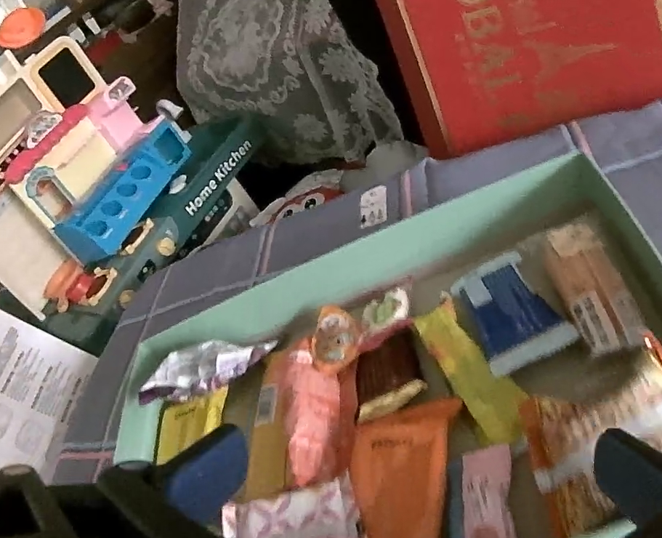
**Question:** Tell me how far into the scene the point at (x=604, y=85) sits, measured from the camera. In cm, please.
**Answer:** 46.3 cm

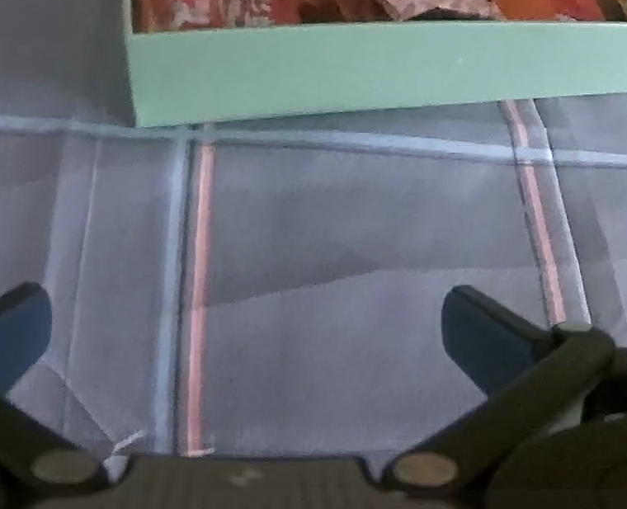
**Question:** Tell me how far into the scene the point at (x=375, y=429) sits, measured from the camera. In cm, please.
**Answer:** 22.3 cm

